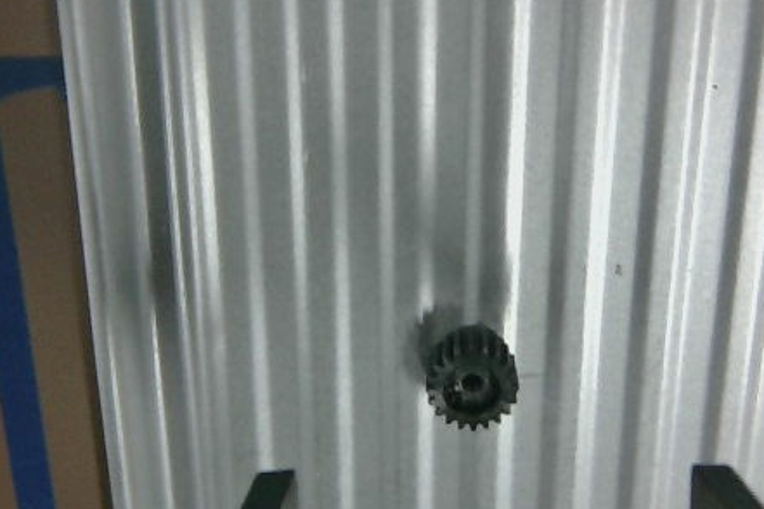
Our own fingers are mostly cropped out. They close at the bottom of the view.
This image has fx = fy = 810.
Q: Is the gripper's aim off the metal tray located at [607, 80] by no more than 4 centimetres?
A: no
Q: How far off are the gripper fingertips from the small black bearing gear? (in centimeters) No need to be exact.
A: 3
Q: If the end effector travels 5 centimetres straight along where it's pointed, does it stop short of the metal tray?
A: no
